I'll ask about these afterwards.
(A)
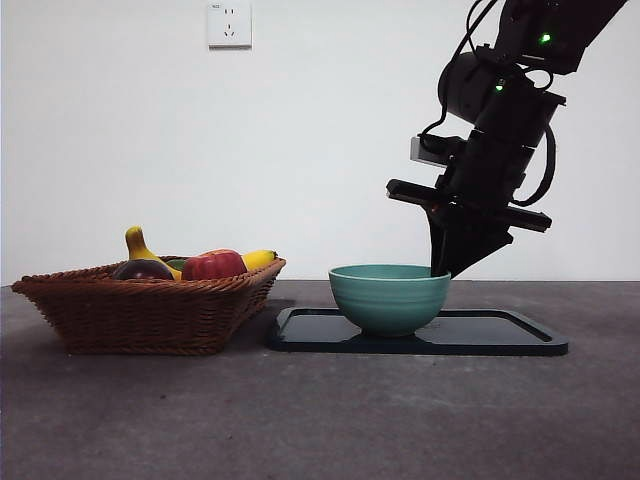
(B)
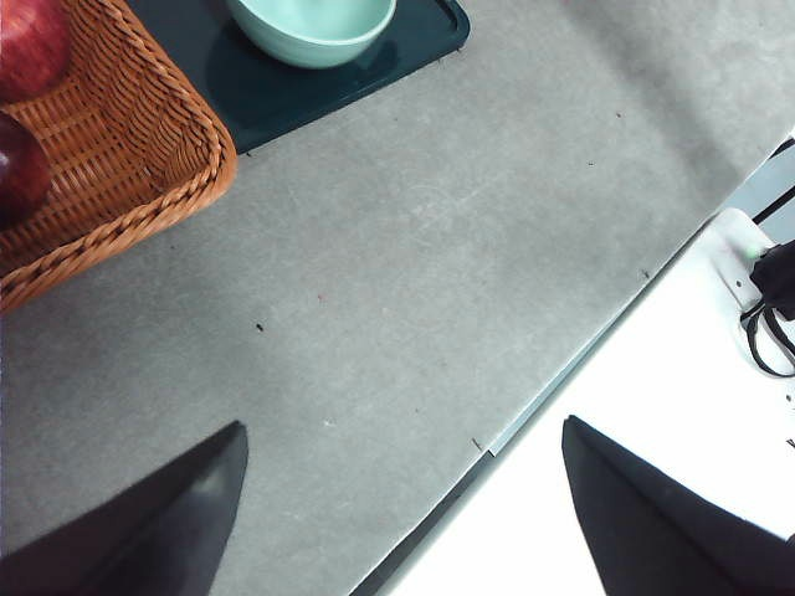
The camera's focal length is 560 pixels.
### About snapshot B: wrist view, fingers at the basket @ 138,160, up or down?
Shift up.

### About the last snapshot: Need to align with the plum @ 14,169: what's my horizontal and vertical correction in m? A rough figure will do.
Translate 0.19 metres to the left and 0.03 metres up.

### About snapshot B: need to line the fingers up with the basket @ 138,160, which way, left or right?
Should be left.

